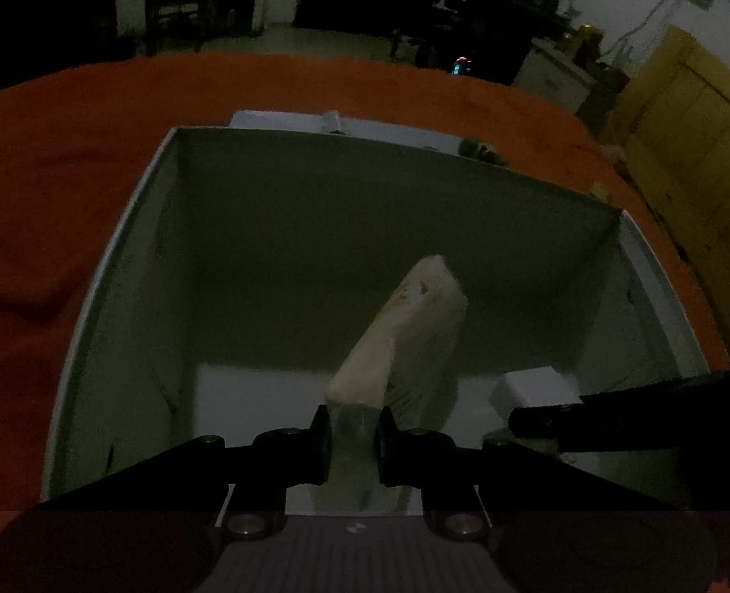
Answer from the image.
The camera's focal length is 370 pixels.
Could you estimate how far the pale plastic-wrapped packet at <409, 330> is from the camera? I need it in m. Leave out the unit.
0.153
Could you estimate how far the white sheet at <279, 119> is from the camera? I need it in m. Leave out the unit.
0.402
Could you estimate how far the spot at <242, 333> is from the camera? I need it in m. Leave out the unit.
0.254
Could you estimate how far the spot at <125, 302> is from the camera? I need it in m. Leave out the unit.
0.141
Could you estimate how far the spot at <162, 104> is from the camera? I need it in m. Leave out the unit.
0.434
Could you estimate how far the spot at <102, 348> is from the camera? I need it in m. Leave out the unit.
0.120
How far is the spot at <543, 190> from where the picture was taken? I need it in m. Leave out the unit.
0.235
Depth of the spot at <165, 82> from the viewer? I need it in m. Leave out the unit.
0.482
